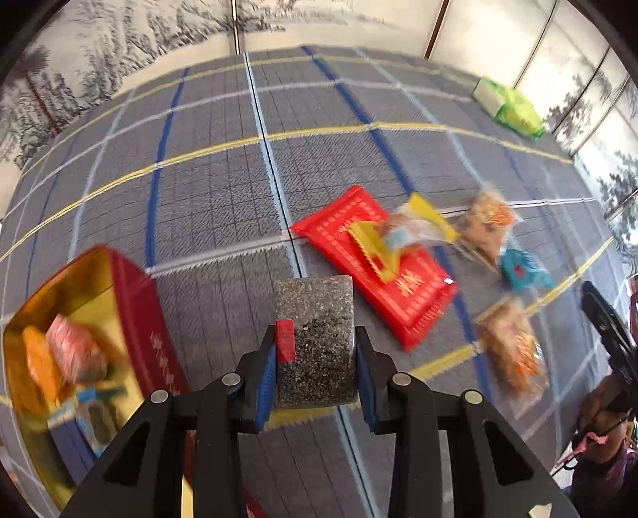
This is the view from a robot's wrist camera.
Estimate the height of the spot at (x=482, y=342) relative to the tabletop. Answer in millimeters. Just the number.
0
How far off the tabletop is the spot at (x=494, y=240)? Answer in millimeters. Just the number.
17
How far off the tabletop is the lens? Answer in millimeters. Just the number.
146
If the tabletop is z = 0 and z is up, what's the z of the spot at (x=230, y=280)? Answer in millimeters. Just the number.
0
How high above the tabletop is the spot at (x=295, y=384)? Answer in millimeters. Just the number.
35
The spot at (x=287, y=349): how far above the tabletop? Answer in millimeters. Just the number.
37
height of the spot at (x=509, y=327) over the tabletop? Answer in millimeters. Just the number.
16
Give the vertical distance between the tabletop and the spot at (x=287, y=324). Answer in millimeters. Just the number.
39
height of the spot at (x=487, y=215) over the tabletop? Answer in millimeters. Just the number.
19
